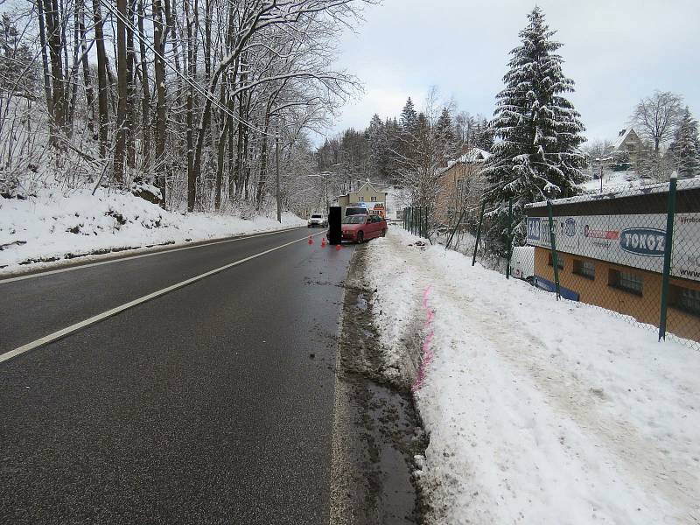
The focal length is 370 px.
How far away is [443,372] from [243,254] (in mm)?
9697

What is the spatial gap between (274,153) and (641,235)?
45110 mm

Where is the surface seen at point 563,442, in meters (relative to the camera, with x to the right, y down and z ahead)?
(1.42, 1.20, 2.50)

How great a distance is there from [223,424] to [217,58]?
2645 centimetres

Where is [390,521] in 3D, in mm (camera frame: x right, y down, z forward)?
(213, 1356, 1965)

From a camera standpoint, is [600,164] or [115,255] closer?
[115,255]

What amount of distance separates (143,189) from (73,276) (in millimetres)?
9774

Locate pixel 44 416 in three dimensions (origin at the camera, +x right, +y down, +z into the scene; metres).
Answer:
(-2.11, 1.06, 2.58)

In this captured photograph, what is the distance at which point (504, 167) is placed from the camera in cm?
2100

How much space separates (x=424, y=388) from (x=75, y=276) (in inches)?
276

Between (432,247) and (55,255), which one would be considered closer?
(55,255)

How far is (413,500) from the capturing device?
6.96 ft

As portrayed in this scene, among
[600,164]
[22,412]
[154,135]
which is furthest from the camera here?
[600,164]

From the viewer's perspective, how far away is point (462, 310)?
19.1 feet

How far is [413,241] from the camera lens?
18.6 metres

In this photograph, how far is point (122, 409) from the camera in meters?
2.72

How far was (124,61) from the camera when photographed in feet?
47.1

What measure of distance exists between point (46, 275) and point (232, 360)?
5.72 meters

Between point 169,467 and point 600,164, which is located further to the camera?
point 600,164

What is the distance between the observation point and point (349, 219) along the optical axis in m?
19.5

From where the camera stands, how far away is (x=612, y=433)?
2656mm

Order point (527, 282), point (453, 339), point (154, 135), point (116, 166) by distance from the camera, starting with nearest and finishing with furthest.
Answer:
point (453, 339), point (527, 282), point (116, 166), point (154, 135)

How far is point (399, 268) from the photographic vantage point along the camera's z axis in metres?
9.59
